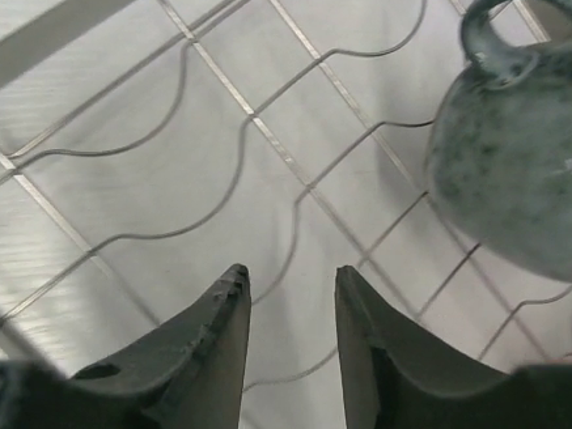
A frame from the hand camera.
how far apart the point at [462, 221] and the point at [378, 15]
A: 14.6 centimetres
B: 27.7 centimetres
Answer:
A
Which one is more distant from the lens: the point at [35, 62] or the point at [327, 212]?
A: the point at [327, 212]
B: the point at [35, 62]
Answer:
A
How long would a straight line from the point at [35, 62] to the point at [157, 29] be?
A: 1.7 centimetres
B: 2.5 centimetres
C: 5.7 centimetres
D: 3.8 centimetres
Answer:
C
Is the point at [173, 288] more in the foreground than the point at [378, 15]?
A: No
B: Yes
Answer:
B
What's the distance to the point at [462, 221] from the camera position?
A: 71.6 centimetres
B: 38.3 centimetres
C: 20.5 centimetres
Answer:
C
Depth of the point at [157, 29] from the viewer?
A: 38.6 centimetres
B: 24.6 centimetres
Answer:
B
